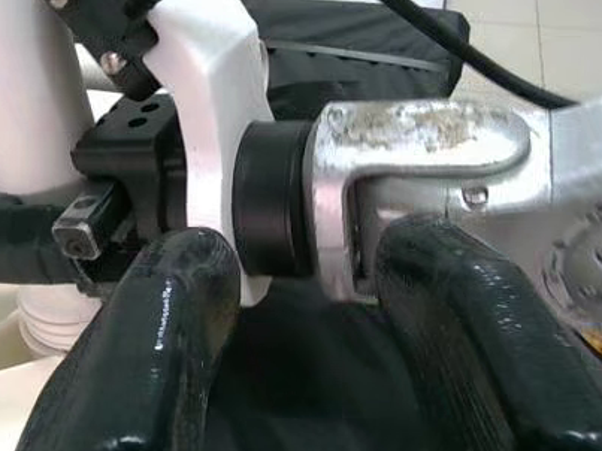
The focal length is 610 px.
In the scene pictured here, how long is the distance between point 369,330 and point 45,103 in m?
0.165

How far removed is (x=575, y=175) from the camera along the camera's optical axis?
15.0 cm

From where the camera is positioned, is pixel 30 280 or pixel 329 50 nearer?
pixel 30 280

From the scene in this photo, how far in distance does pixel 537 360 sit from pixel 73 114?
0.149m

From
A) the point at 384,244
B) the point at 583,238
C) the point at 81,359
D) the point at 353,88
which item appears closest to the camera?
the point at 81,359

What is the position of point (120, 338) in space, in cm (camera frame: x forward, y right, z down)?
(6.5, -2.0, 1.2)

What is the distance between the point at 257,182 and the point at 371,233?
0.108 feet

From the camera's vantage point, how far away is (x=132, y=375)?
0.199 feet

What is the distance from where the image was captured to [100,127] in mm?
173

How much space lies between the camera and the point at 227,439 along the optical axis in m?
0.232

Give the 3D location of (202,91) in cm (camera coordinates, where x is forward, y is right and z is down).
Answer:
(14.7, -2.4, -3.3)

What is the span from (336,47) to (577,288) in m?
0.371

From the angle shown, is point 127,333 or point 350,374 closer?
point 127,333

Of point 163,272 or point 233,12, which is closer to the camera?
point 163,272

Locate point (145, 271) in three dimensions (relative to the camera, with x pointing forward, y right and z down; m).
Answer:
(0.079, -0.021, 0.006)

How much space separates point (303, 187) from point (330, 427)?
4.60 inches

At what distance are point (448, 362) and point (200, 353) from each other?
30 millimetres

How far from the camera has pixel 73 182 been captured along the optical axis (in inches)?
7.03

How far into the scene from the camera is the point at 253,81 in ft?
0.551

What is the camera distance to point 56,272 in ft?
0.558

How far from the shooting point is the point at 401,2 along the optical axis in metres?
0.168

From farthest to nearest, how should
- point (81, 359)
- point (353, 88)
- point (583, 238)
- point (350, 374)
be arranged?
point (353, 88)
point (350, 374)
point (583, 238)
point (81, 359)

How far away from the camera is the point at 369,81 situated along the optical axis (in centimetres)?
44.8
